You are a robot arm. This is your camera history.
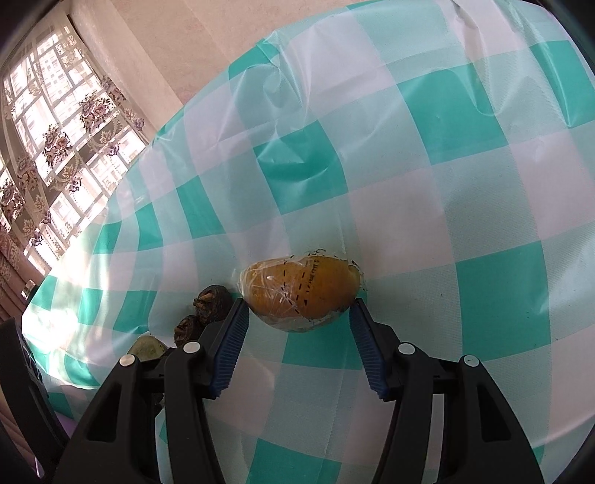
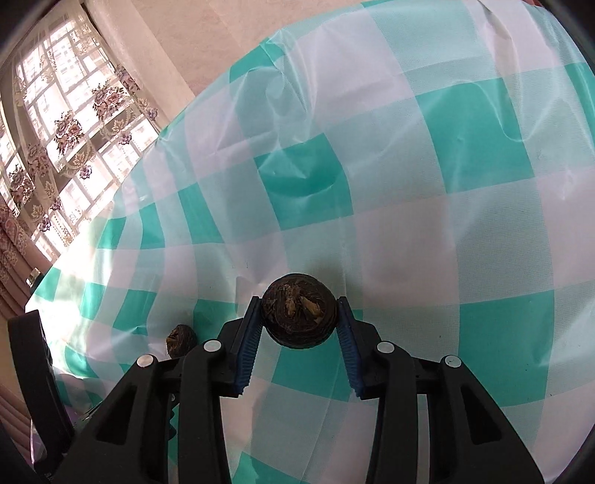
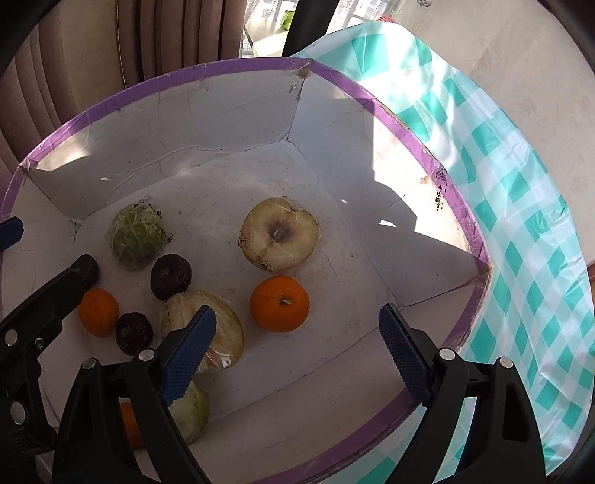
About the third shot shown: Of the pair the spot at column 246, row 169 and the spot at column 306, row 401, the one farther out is the spot at column 246, row 169.
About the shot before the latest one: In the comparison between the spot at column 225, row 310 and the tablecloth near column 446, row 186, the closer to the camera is the tablecloth near column 446, row 186.
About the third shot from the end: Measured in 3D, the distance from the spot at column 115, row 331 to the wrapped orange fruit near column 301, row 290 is 24.8 cm.
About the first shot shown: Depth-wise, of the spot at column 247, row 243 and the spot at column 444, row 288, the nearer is the spot at column 444, row 288.
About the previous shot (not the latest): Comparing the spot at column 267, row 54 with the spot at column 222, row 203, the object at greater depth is the spot at column 222, row 203.
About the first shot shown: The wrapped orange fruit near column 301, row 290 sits 9.7 cm from the camera.
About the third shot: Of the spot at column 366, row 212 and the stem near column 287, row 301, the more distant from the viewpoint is the spot at column 366, row 212.
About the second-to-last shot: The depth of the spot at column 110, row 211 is 29.3 cm.
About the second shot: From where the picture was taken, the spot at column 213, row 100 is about 12.5 cm away.
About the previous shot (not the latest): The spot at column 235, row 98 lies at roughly 12.0 cm from the camera.
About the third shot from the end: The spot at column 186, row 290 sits 22.4 cm from the camera.
